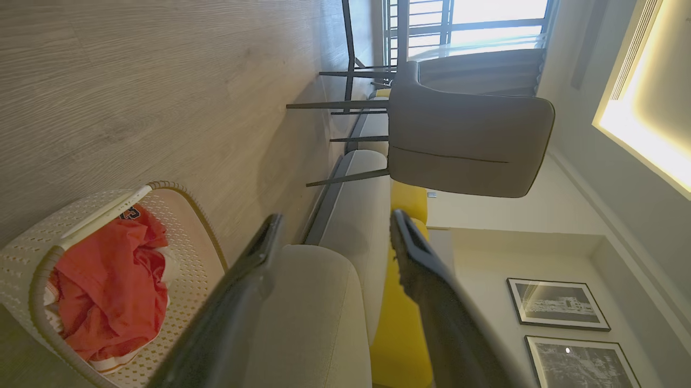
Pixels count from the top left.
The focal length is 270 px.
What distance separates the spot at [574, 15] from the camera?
roughly 2.71 meters
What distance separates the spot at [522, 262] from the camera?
roughly 2.49 meters
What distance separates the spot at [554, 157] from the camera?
roughly 3.28 meters
